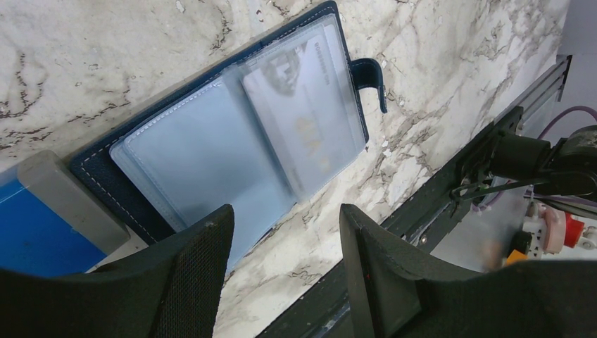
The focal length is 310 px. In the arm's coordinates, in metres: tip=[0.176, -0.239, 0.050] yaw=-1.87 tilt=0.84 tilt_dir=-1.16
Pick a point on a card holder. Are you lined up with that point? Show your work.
Card holder: at (198, 158)
Spot straight below the gripper: (252, 191)
Gap right in the image ≈ -0.030 m
Gap up in the image ≈ 0.026 m
Image right, in the arm's axes = (cos(yaw), sin(yaw)) = (cos(-1.87), sin(-1.87)) = (-0.295, -0.956)
Image up, in the arm's axes = (-sin(yaw), cos(yaw)) = (0.956, -0.295)
Move = gap right × image right + gap up × image up = -0.030 × (-0.295, -0.956) + 0.026 × (0.956, -0.295) = (0.034, 0.021) m
New position = tip + move = (0.176, -0.239) + (0.034, 0.021) = (0.210, -0.218) m
Distance to move = √(0.034² + 0.021²) = 0.040 m
Lined up (within 0.02 m)? 0.040 ≥ 0.02, so no
